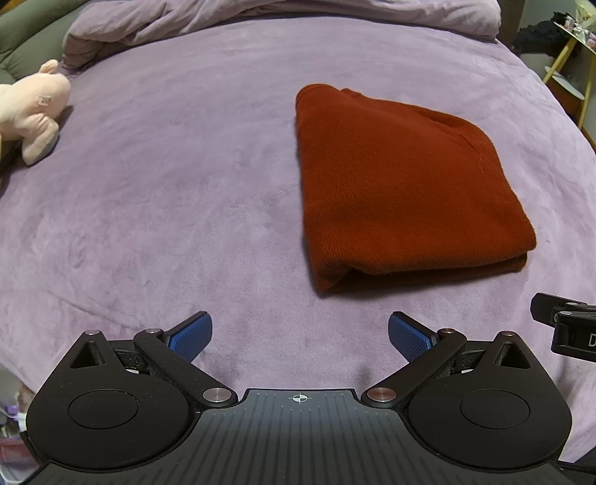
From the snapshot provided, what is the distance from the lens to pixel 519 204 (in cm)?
22.7

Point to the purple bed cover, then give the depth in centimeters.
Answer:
[167, 194], 30.5 centimeters

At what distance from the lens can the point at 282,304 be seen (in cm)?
22.7

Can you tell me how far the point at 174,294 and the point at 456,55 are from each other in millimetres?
755

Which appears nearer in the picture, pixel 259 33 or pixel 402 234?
pixel 402 234

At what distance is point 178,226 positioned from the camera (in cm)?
28.0

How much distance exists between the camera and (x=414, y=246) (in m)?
0.203

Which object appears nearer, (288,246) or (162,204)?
(288,246)

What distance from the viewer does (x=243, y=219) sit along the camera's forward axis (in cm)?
27.5

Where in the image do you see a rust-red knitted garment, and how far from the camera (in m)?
(402, 187), 0.213 m

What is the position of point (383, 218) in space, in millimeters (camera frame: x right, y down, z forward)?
(67, -22, 210)

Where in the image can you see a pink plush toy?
[29,108]

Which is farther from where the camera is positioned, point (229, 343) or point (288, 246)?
point (288, 246)

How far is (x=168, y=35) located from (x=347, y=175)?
36.26 inches

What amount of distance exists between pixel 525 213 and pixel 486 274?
4.67 inches

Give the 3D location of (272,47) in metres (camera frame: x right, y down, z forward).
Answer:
(-0.053, -0.437, 0.498)

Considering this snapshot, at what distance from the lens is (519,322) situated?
0.623 ft

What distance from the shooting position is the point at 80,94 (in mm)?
539

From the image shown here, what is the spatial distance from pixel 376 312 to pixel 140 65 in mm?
816

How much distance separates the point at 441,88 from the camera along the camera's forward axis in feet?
1.261
